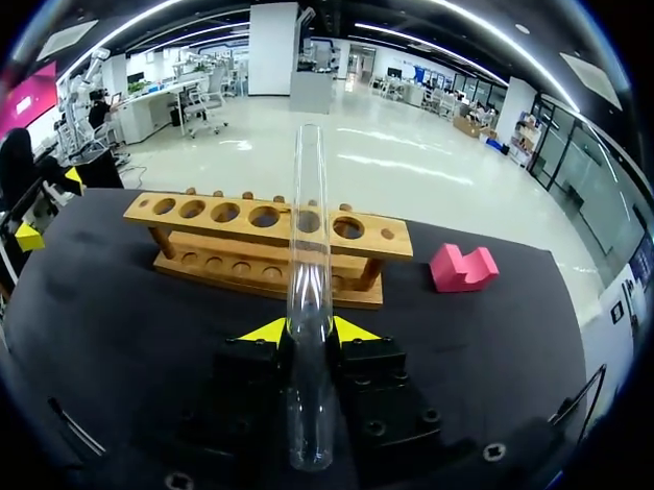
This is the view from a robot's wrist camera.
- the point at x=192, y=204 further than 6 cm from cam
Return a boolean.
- True
